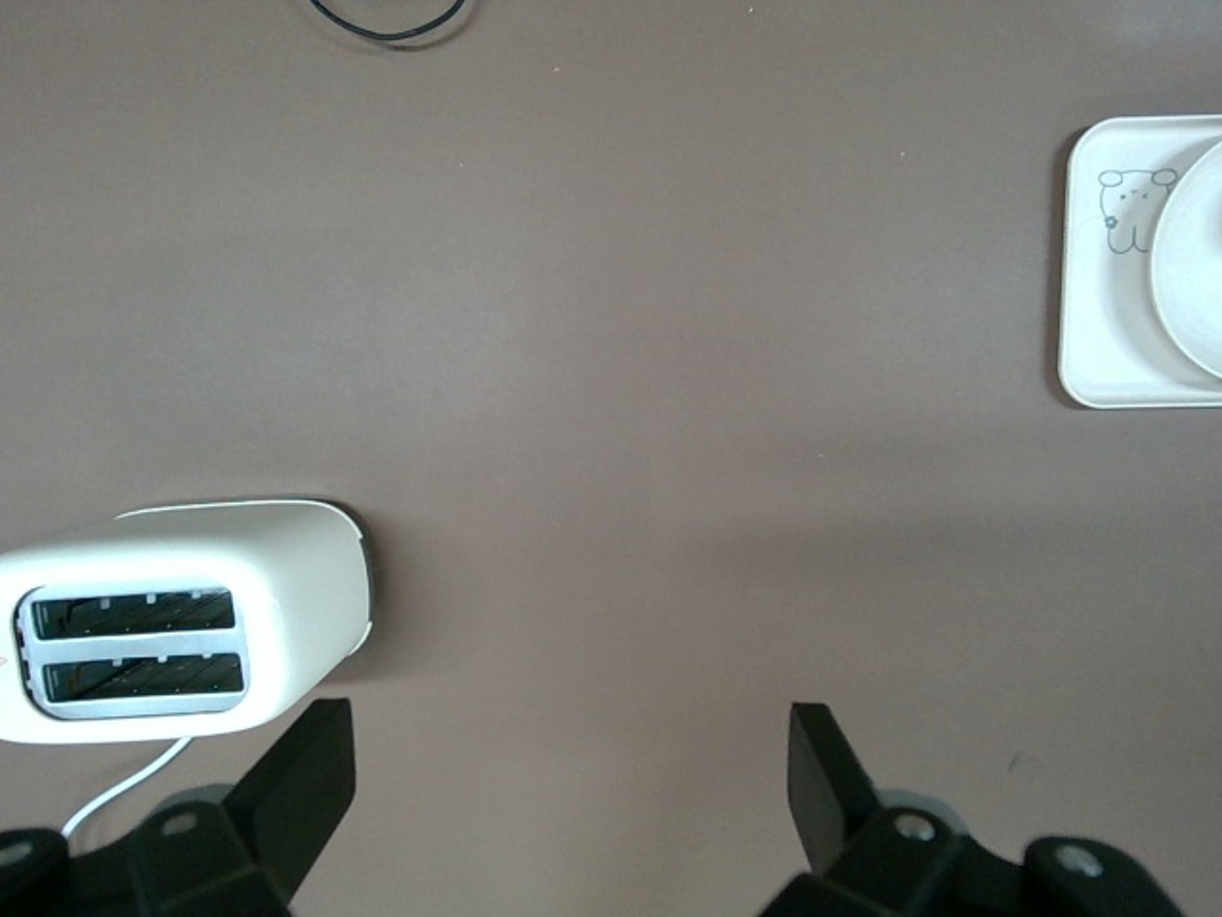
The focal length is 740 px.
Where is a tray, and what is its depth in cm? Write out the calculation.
Pixel: (1121, 362)
Opposite edges: (1140, 119), (1140, 405)
Apparent span = 405 - 119 = 286 px
Actual span ≈ 22.2 cm
Depth = focal length * actual span / apparent span = 740 * 22.2 / 286 = 57.4 cm
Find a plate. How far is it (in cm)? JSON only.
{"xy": [1186, 253], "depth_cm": 57.9}
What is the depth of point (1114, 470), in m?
0.60
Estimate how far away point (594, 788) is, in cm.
63.6
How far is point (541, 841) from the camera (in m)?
0.64
